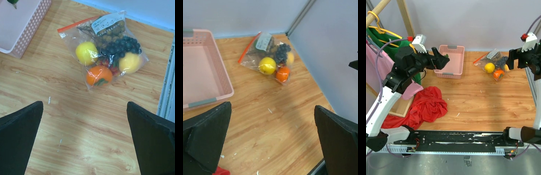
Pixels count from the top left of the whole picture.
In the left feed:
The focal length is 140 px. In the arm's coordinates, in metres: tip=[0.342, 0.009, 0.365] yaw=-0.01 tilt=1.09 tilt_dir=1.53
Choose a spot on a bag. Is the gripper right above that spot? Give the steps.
Bag: pixel (108, 27)
Where the gripper would land: (81, 114)
Offset right in the picture ~ 0.081 m
Offset up in the picture ~ 0.282 m
Picture right, in the arm's axes = (cos(yaw), sin(yaw)) = (cos(-0.01), sin(-0.01)) = (1.000, -0.010)
Picture up, in the arm's axes = (-sin(yaw), cos(yaw)) = (0.010, 1.000)
Move = offset right * picture right + offset up * picture up = 0.081 * (1.000, -0.010) + 0.282 * (0.010, 1.000) = (0.084, 0.281) m
New position = tip + move = (0.342, 0.009) + (0.084, 0.281) = (0.426, 0.290) m
Length of the move = sqrt(0.084**2 + 0.281**2) = 0.293 m
Lined up (within 0.02 m)? 0.293 >= 0.02, so no
